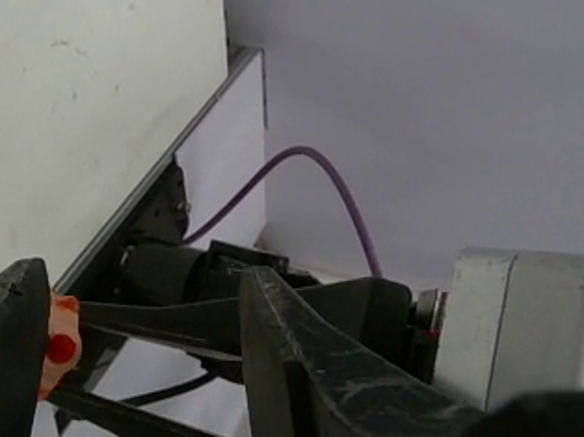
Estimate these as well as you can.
| greater camera distance (the spot at pixel x=159, y=229, the spot at pixel x=568, y=296) | The spot at pixel x=159, y=229. |
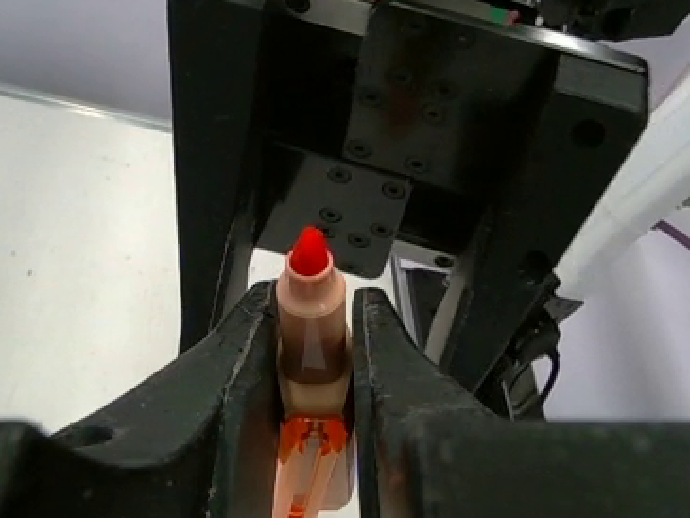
| greater camera distance (the spot at pixel x=72, y=55, the spot at pixel x=193, y=458) | The spot at pixel x=72, y=55. |
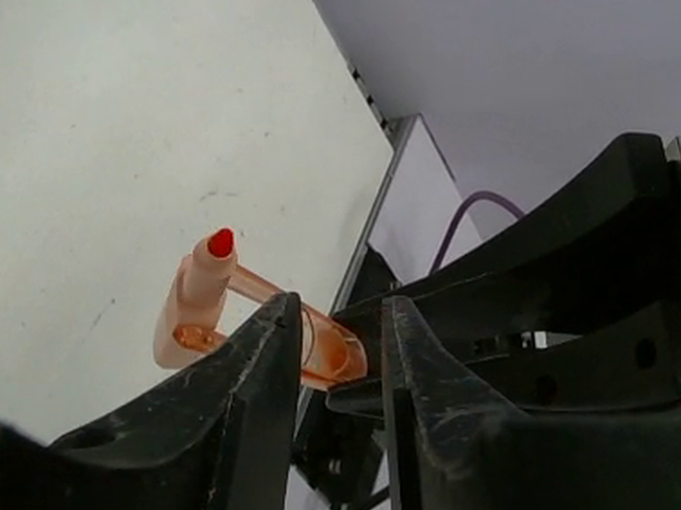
| greater camera distance (the spot at pixel x=287, y=426, the spot at pixel x=258, y=109) | The spot at pixel x=258, y=109. |
